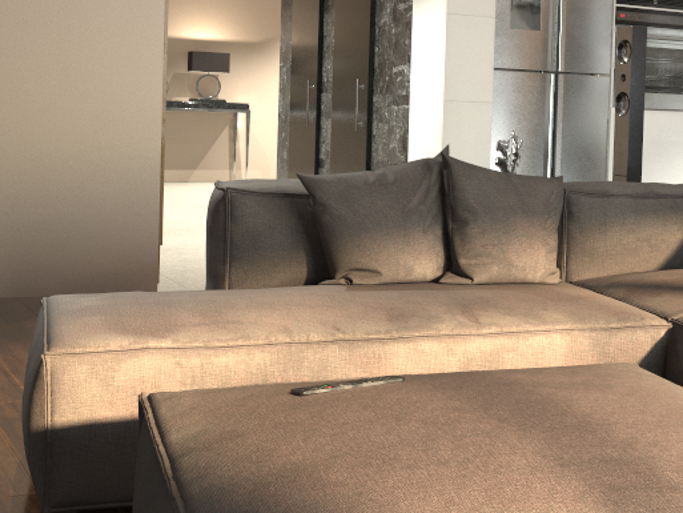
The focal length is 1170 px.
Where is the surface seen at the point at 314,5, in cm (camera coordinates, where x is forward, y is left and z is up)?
(970, 22, 206)

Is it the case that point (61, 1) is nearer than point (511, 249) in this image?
No

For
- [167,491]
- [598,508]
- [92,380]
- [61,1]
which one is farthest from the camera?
[61,1]

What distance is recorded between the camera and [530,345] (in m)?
2.97

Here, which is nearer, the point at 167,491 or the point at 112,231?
the point at 167,491

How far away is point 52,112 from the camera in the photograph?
5617 mm

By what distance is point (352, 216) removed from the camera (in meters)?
3.38

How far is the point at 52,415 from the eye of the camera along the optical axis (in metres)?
2.73

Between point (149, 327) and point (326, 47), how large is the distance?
687 centimetres

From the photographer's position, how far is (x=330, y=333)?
287 cm

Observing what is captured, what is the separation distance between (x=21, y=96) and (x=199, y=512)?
4.23 meters

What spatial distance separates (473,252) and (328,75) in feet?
20.5

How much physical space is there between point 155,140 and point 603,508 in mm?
4422

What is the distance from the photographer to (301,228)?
11.5ft

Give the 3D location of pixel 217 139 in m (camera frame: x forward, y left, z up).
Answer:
(13.25, 1.33, 1.29)

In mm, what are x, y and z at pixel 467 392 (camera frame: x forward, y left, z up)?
(2071, -220, -237)

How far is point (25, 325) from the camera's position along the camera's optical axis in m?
5.03

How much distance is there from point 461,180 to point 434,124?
11.7 ft

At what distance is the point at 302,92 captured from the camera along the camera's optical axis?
10.1 meters

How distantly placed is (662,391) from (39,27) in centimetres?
409

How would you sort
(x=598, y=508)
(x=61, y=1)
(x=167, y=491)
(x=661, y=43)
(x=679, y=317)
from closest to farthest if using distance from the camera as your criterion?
(x=598, y=508)
(x=167, y=491)
(x=679, y=317)
(x=61, y=1)
(x=661, y=43)

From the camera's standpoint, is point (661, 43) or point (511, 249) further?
point (661, 43)

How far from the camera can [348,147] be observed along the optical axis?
8.70 m
